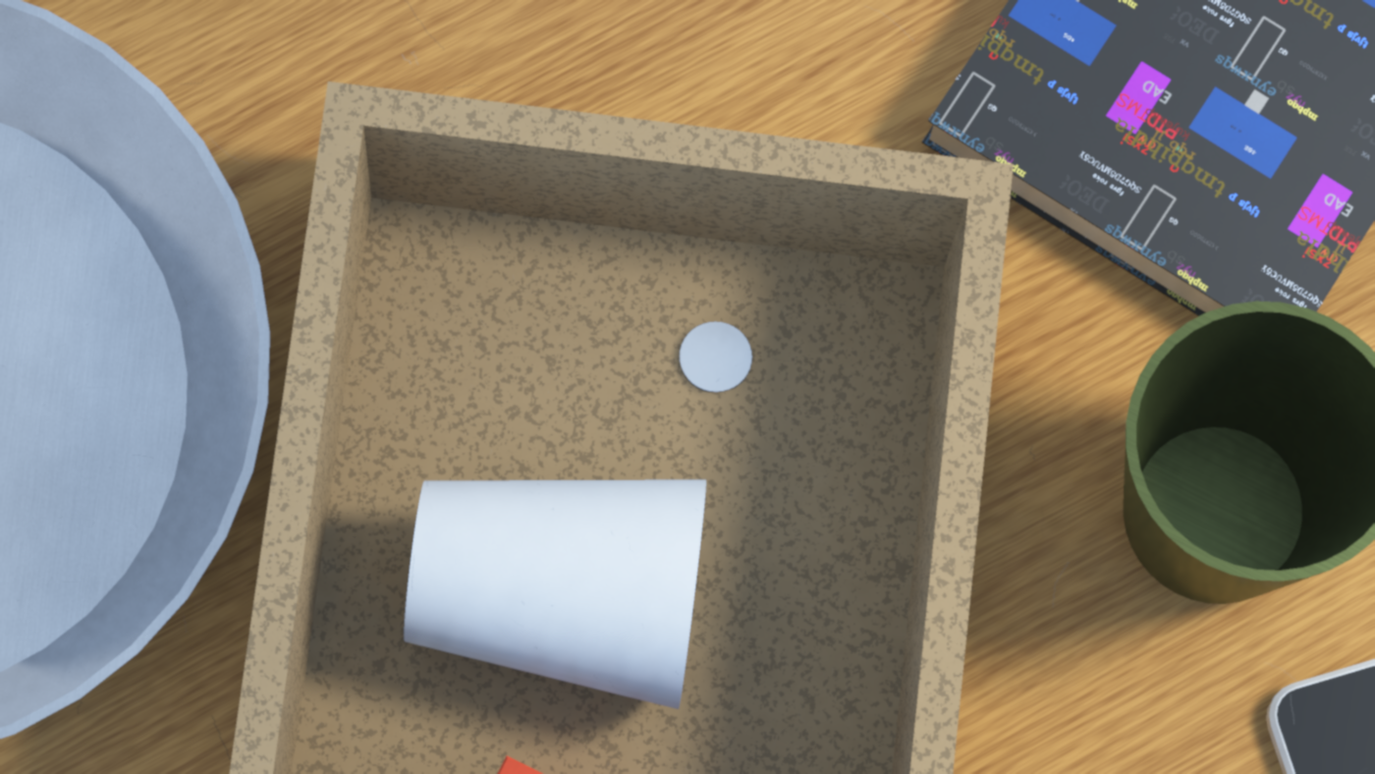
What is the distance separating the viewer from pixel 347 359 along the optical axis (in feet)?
4.21

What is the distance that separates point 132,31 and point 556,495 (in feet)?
0.70

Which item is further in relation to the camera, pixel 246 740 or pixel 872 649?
pixel 872 649

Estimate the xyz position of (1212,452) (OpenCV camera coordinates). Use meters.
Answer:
(0.159, 0.020, 1.293)

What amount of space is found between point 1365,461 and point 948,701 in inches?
5.68

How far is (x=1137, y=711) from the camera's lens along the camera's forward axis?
1277 mm

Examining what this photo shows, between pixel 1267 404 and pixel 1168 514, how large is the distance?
46mm

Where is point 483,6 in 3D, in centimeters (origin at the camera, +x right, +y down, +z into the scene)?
(-6.3, -11.8, 132.3)

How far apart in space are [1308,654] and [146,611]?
34.7 cm

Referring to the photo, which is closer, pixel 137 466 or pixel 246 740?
pixel 246 740

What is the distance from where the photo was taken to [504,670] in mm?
1269

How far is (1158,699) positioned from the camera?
127.8 centimetres

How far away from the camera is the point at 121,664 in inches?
48.12

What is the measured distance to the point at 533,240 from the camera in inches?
51.27

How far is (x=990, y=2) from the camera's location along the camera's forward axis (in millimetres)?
1330

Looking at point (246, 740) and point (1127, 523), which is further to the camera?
point (1127, 523)

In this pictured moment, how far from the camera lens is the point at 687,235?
1304 millimetres
